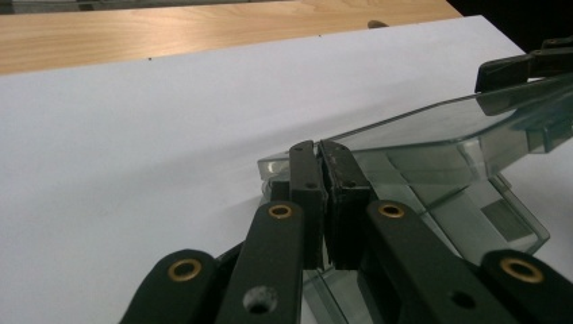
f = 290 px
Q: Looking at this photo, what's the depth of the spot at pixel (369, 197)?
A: approximately 0.080 m
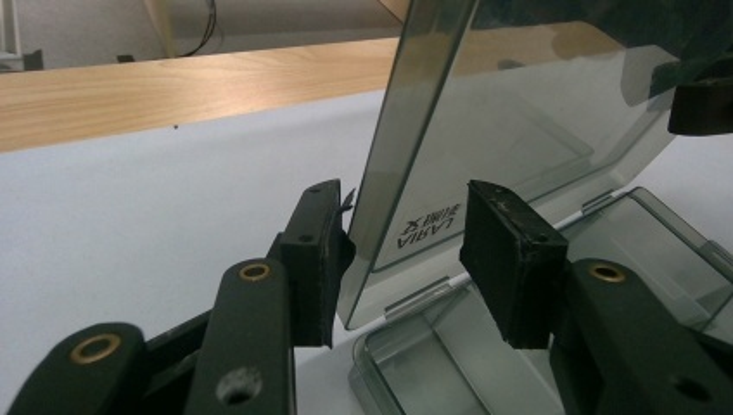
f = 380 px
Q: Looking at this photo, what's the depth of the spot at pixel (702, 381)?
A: approximately 0.048 m
